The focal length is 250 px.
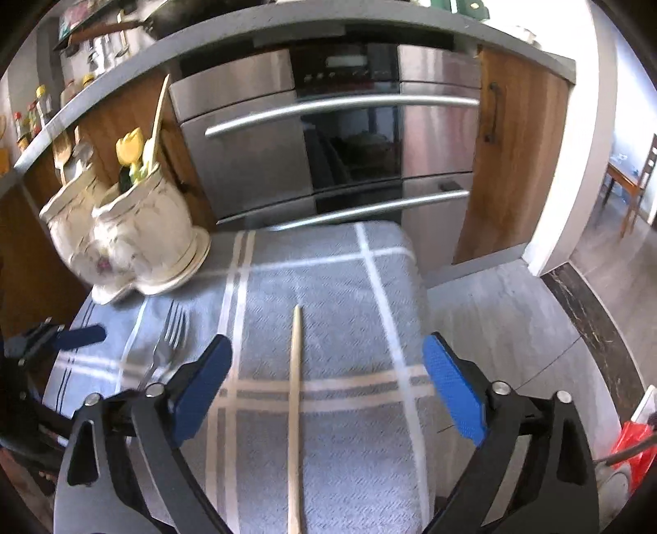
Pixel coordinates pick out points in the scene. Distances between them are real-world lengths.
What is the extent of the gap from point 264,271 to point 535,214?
0.945 metres

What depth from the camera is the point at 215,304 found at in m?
0.216

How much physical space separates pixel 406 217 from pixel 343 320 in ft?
1.447

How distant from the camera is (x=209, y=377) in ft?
0.271

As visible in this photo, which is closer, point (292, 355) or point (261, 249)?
point (292, 355)

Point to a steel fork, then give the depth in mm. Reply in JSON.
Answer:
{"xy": [164, 349], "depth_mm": 181}

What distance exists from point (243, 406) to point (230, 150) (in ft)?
1.315

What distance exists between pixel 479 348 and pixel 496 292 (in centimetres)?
24.5

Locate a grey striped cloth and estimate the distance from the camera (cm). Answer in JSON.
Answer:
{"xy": [349, 288], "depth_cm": 21.0}

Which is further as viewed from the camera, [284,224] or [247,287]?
[284,224]

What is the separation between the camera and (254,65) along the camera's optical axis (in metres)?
0.293

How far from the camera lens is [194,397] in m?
0.071

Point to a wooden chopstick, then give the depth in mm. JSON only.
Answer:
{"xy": [296, 390], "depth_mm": 154}

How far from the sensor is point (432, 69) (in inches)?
13.11

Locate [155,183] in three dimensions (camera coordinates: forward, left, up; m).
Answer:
(0.175, 0.148, 0.075)

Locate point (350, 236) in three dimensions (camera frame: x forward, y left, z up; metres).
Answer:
(0.254, -0.026, 0.033)

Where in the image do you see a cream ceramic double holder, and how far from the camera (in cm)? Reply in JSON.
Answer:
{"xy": [132, 238], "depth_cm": 16.6}

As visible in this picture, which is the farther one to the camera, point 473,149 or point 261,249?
point 473,149

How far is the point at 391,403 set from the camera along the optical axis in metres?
0.139

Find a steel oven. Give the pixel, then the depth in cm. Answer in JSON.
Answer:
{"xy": [329, 144], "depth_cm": 42.2}

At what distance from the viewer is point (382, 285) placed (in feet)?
0.676

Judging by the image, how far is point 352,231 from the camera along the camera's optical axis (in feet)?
0.852
